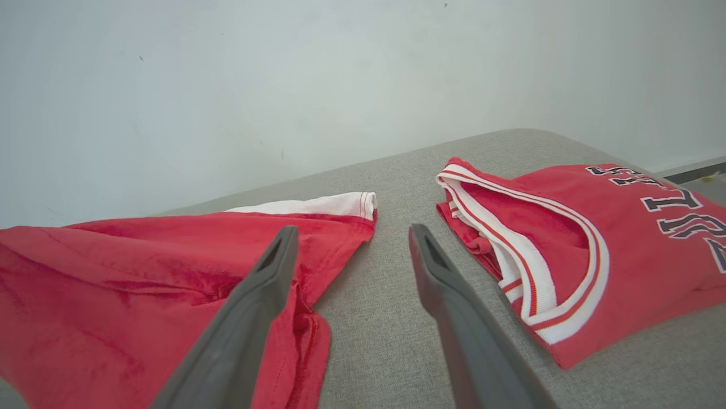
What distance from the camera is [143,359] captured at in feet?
0.652

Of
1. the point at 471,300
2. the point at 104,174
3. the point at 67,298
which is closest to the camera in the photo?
the point at 471,300

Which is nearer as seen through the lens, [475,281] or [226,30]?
[475,281]

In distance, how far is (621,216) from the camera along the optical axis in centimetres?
19.9

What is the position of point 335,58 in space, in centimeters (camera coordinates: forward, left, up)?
(52.7, 5.4, 32.0)

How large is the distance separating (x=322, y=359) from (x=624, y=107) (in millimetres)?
835

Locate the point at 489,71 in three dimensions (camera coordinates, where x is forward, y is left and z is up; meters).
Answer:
(0.555, -0.255, 0.314)

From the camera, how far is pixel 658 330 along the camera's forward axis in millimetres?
161

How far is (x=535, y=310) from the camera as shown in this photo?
0.160m

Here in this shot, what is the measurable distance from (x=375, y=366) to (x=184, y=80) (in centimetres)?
62.1

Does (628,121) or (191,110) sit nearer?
(191,110)

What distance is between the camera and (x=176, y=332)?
0.671 ft

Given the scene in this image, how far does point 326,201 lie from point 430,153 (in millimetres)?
217

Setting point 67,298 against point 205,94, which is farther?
point 205,94

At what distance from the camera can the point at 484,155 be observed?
38.2 centimetres

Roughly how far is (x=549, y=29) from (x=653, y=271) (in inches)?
22.48

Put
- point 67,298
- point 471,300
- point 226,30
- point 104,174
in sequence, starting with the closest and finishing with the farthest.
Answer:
point 471,300
point 67,298
point 226,30
point 104,174

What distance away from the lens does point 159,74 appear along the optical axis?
516 millimetres

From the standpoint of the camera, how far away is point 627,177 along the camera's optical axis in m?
0.241

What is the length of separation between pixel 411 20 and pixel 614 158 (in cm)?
40.7

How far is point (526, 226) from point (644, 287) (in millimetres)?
77

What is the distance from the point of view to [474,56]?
540mm

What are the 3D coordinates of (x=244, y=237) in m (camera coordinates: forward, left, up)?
(0.269, 0.116, -0.011)
